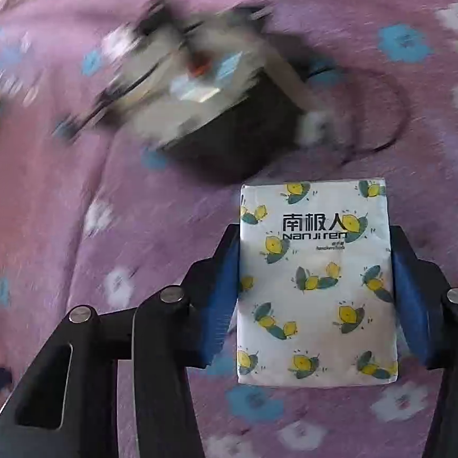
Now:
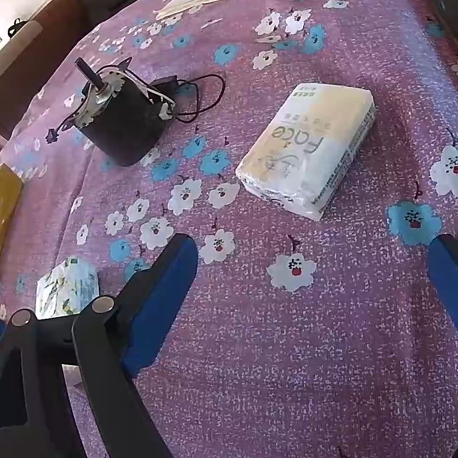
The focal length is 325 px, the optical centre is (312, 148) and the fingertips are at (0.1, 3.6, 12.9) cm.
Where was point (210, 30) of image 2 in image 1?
out of view
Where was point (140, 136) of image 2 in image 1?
[245, 156]
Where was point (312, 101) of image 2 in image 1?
out of view
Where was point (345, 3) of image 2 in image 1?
out of view
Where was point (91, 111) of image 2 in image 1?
[173, 103]
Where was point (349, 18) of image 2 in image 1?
out of view
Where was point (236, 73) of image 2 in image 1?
[423, 96]
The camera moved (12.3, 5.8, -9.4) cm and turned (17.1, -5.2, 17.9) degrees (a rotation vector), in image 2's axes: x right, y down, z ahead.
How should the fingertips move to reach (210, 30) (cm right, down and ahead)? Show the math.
Match in image 1: out of view, so can't triangulate
Depth: about 30.3 cm
Right of the camera: about -10.3 cm
Down from the camera: about -11.9 cm
Offset = (right, down, depth) - fingertips = (-10.3, -11.9, 30.3) - (0.1, 3.6, 12.9) = (-10.4, -15.5, 17.4) cm
Between the fingers? no
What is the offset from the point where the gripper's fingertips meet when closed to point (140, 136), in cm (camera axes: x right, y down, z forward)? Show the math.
Match in image 1: (245, 156)
Lens distortion: too large to triangulate
Depth: about 21.7 cm
Right of the camera: about -12.8 cm
Down from the camera: about -0.9 cm
Offset = (right, down, depth) - fingertips = (-12.8, -0.9, 21.7) - (0.1, 3.6, 12.9) = (-12.9, -4.5, 8.8) cm
Between the fingers? no
